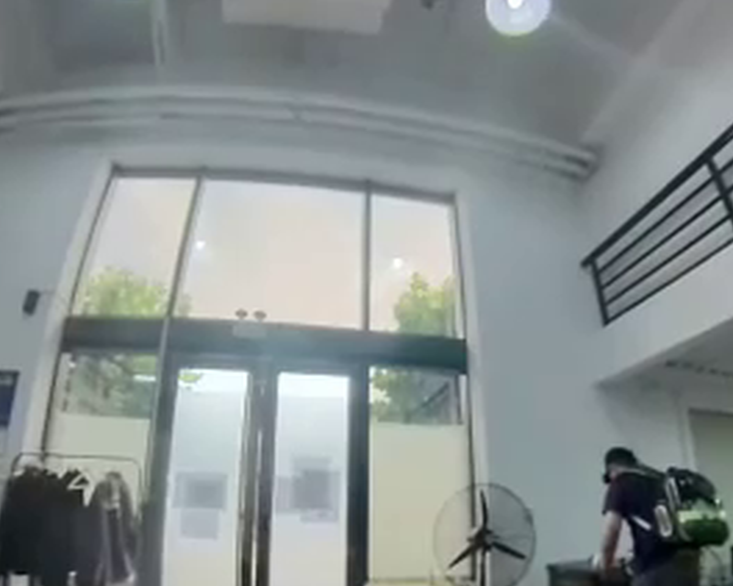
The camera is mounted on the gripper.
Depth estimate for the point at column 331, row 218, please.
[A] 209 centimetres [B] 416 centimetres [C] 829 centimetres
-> [B]
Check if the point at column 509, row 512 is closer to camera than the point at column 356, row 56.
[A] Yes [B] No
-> [A]
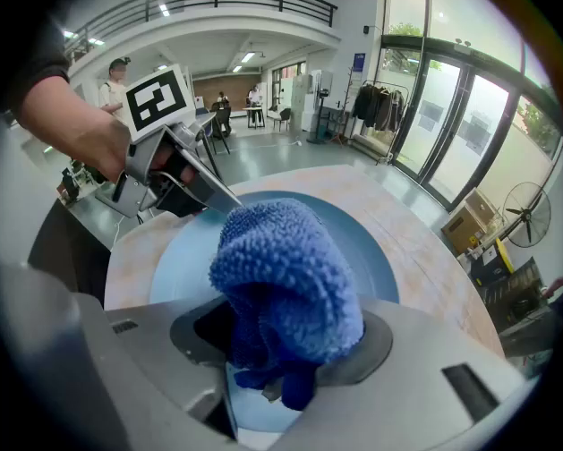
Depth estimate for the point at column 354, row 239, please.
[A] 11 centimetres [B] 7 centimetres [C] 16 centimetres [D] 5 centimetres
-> [C]
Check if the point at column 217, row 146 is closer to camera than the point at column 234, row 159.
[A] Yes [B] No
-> [B]
